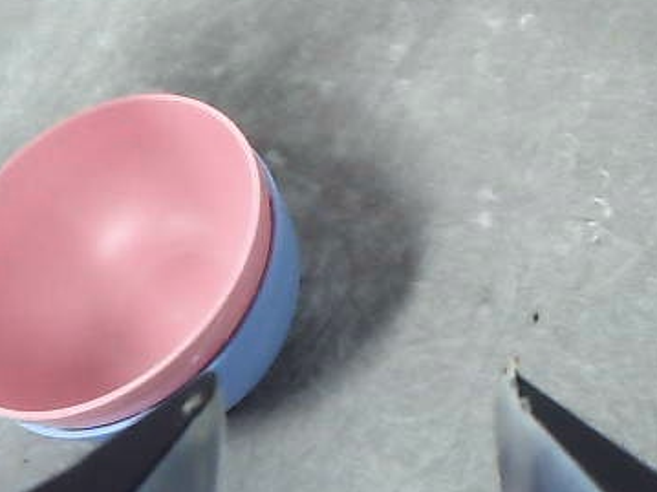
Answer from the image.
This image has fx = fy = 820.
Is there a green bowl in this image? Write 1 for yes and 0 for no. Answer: 0
Locate a red bowl and estimate the distance from the camera (meters). Write "N/A" for anything that's not in the picture. Answer: (99, 255), 0.422 m
